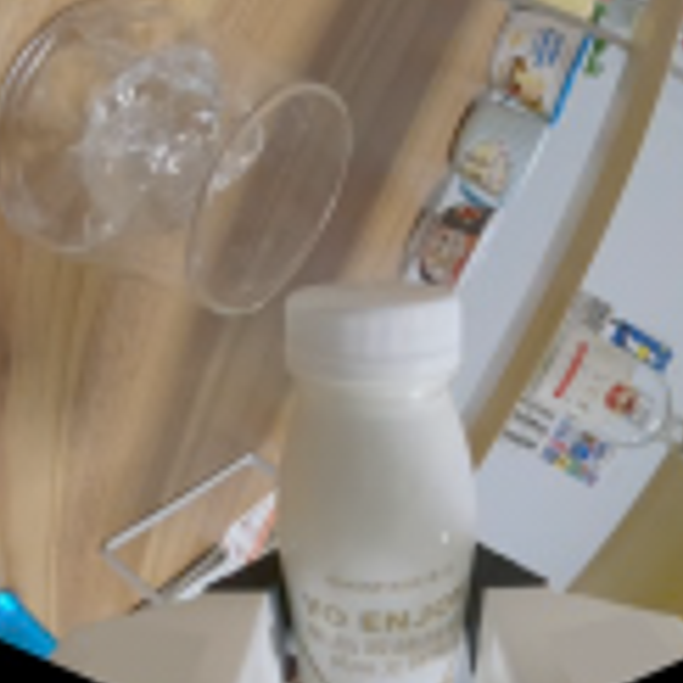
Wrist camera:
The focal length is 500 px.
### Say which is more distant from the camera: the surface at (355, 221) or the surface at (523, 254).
surface at (523, 254)

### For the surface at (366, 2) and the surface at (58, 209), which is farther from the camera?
surface at (366, 2)

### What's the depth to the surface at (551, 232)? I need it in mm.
1806

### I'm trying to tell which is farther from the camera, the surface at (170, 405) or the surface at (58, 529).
surface at (170, 405)

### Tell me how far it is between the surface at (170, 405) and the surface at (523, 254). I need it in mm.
1830

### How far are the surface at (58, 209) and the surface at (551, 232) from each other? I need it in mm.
1972

